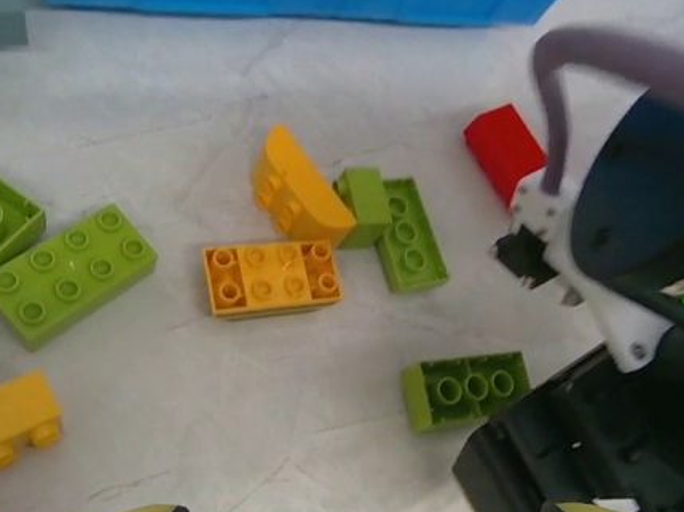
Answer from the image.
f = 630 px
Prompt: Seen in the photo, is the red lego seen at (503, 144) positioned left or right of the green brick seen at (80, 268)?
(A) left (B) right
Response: (B) right

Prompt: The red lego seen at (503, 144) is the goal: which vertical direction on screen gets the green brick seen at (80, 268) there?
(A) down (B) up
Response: (B) up

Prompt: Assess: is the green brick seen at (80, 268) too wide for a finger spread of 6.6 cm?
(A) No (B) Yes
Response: (A) No

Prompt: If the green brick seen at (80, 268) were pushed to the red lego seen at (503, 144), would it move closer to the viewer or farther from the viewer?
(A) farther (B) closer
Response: (A) farther

